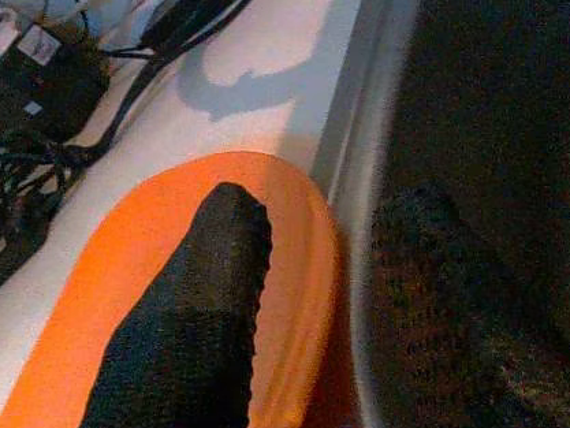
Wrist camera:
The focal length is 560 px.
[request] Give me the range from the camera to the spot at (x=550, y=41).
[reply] roughly 31.3 centimetres
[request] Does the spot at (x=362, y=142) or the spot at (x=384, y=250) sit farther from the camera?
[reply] the spot at (x=362, y=142)
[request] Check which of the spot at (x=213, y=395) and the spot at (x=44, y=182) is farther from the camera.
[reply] the spot at (x=44, y=182)
